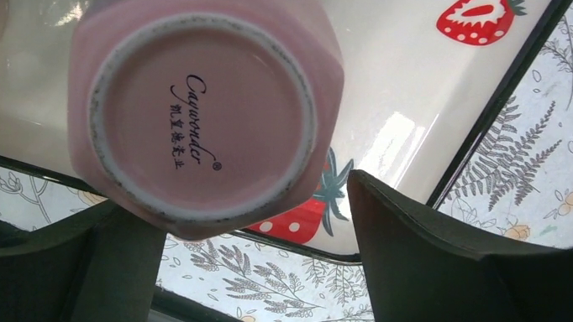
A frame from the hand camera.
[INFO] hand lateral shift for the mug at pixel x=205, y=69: left by 0.4 inches
